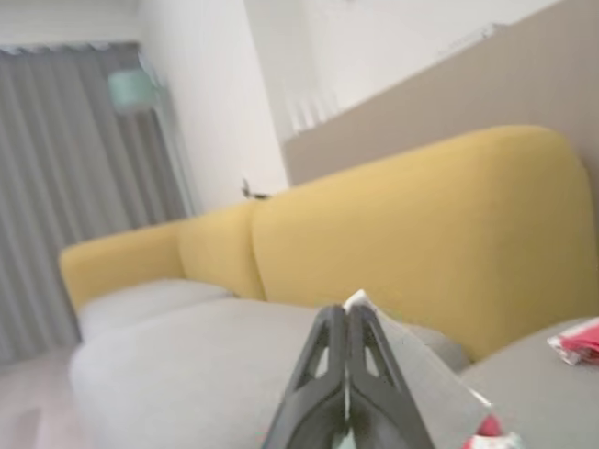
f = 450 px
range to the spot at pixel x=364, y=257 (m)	1.045
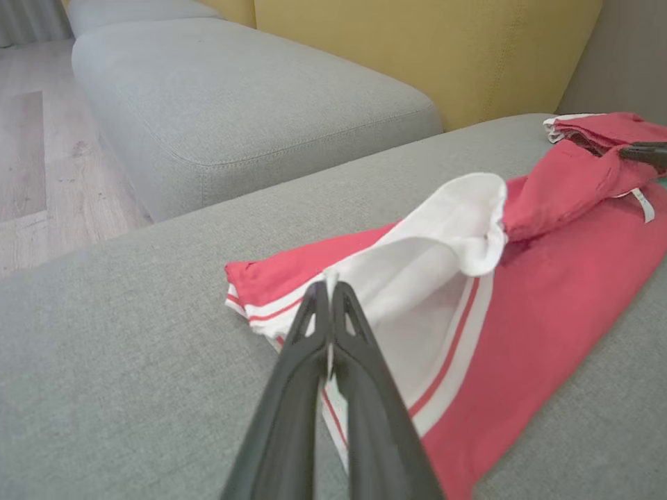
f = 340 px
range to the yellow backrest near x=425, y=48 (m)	0.744
